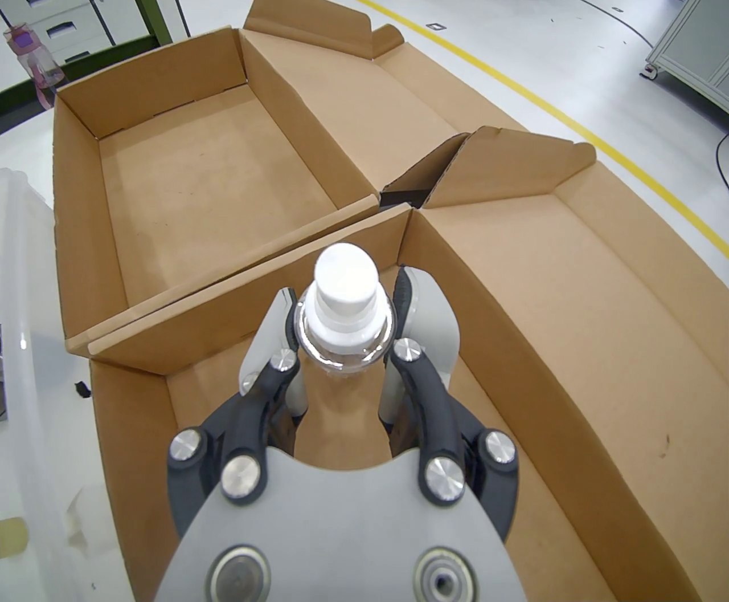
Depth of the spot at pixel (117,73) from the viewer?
0.274 m.

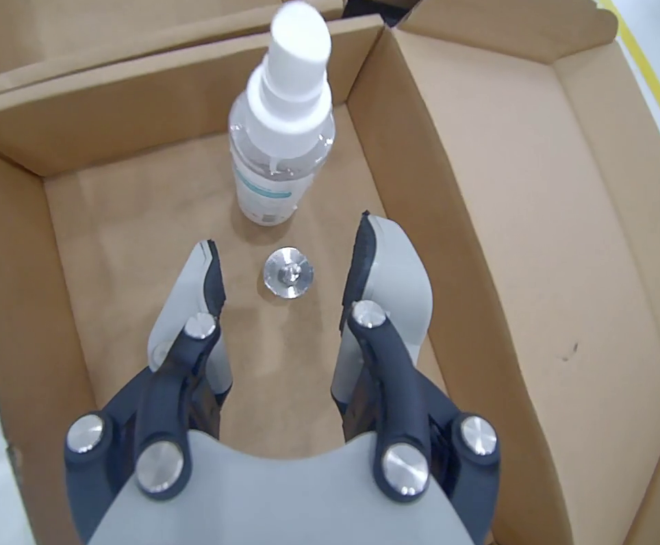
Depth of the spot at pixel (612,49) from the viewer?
0.267 m.

